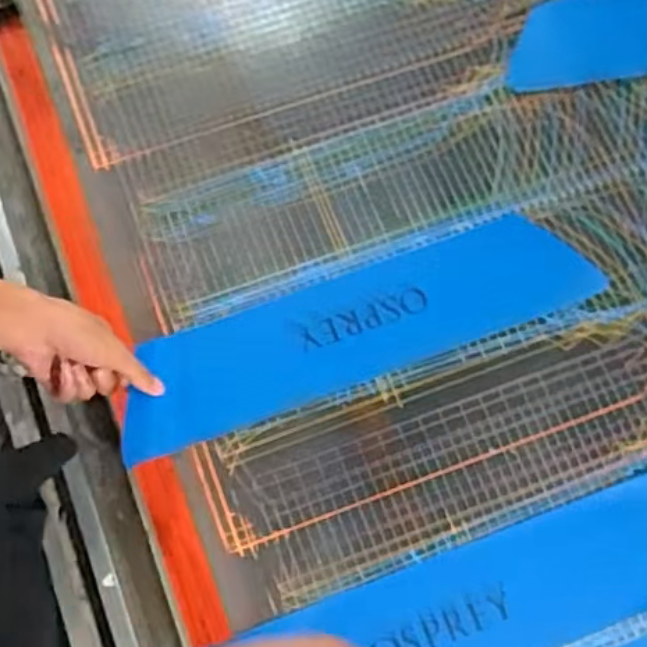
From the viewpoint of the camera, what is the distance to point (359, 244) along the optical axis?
763mm

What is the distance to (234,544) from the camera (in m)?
0.66

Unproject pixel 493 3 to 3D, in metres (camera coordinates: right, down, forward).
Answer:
(0.183, -0.342, 0.873)

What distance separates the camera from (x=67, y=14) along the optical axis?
83.5 cm

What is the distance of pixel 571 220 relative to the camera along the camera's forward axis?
78.3 centimetres

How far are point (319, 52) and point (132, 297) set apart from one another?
327 millimetres

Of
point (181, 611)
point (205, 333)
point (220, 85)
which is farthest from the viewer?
point (220, 85)

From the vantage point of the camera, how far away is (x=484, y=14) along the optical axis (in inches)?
34.16

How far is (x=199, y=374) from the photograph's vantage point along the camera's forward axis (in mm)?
708

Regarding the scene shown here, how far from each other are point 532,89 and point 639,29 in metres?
0.15

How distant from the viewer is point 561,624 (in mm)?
650

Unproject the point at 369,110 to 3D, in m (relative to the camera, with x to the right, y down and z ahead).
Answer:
(0.047, -0.215, 0.818)

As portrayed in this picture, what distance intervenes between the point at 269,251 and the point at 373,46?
26.0 cm

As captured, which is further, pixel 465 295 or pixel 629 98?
pixel 629 98

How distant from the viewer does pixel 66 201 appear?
3.485ft

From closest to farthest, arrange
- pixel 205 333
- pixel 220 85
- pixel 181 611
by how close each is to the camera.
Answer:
1. pixel 181 611
2. pixel 205 333
3. pixel 220 85

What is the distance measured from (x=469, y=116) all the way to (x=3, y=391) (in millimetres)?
528

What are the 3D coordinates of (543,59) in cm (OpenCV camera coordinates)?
(23.2, -27.5, 84.9)

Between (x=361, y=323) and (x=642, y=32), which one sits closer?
(x=361, y=323)

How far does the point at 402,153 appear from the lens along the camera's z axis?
80.1 centimetres

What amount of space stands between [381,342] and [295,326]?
3.25 inches

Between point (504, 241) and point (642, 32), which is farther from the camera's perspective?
point (642, 32)

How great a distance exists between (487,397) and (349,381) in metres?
0.13
